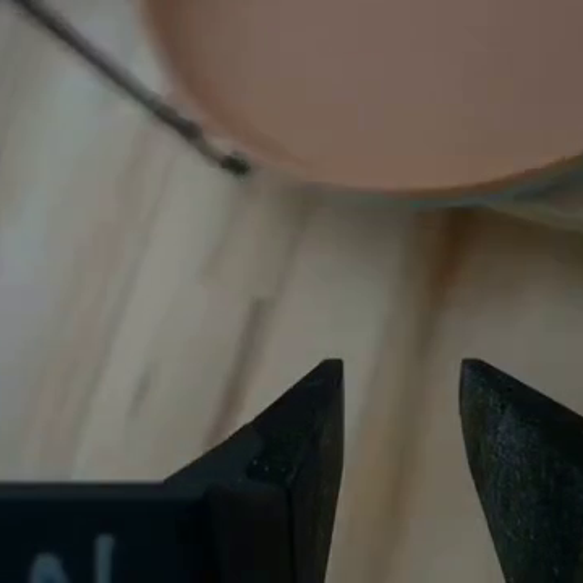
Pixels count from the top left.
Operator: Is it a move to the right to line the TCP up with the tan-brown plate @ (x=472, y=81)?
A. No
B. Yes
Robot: B
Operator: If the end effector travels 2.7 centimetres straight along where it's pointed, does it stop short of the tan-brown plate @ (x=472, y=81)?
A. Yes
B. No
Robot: A
